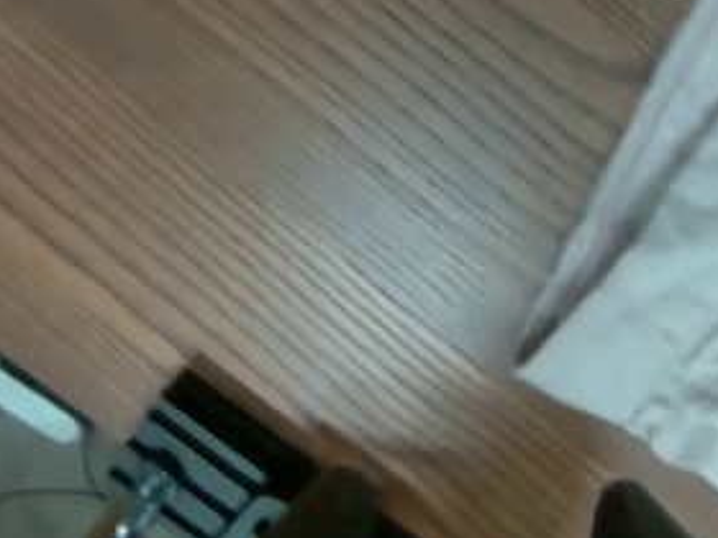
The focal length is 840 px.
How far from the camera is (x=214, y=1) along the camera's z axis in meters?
0.269

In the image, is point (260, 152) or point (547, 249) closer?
point (547, 249)

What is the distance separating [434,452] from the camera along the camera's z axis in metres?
0.320

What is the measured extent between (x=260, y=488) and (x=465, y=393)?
0.276 feet

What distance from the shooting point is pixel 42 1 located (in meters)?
0.293

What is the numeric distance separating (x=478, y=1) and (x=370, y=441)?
174 millimetres

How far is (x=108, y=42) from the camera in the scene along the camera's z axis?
290mm

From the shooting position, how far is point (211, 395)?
1.122 ft

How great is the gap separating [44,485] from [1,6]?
1.625 m

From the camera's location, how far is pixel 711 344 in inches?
10.16

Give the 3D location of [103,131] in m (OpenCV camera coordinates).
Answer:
(-0.088, -0.049, 0.308)

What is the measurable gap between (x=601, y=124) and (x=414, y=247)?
0.077 metres

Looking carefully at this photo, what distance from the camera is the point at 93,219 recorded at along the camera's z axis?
1.072ft

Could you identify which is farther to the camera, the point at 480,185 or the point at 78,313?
the point at 78,313

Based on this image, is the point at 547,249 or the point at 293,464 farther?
the point at 293,464

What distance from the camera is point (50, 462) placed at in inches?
68.17

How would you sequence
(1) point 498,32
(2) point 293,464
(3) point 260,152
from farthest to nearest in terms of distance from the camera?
(2) point 293,464
(3) point 260,152
(1) point 498,32

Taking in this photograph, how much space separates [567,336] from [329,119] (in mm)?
107

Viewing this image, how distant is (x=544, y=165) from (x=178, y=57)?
12.6cm

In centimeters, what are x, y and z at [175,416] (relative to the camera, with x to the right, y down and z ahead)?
(-6.8, 5.5, 33.4)

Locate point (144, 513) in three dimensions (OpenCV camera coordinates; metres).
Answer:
(-0.082, 0.096, 0.349)

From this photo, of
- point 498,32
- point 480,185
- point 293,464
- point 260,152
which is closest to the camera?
point 498,32

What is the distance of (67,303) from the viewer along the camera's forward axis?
1.152 ft
